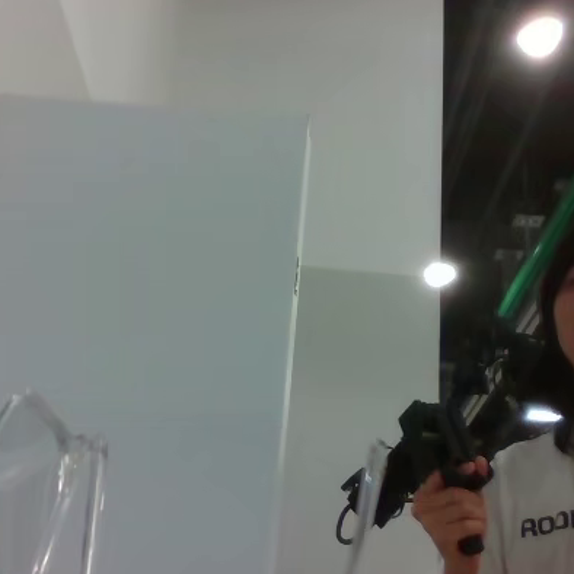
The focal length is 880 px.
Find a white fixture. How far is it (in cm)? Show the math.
Location: (539, 35)
Edge pixels: (528, 22), (554, 49)
Span in the image = √((554 − 528)² + (49 − 22)²) = 37 px
Actual span ≈ 14.3 cm
Depth = focal length × actual span ÷ span in the image = 880 × 14.3 ÷ 37 = 340.1 cm
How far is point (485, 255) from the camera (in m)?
5.186
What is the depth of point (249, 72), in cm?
233.9
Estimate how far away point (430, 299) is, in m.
2.046
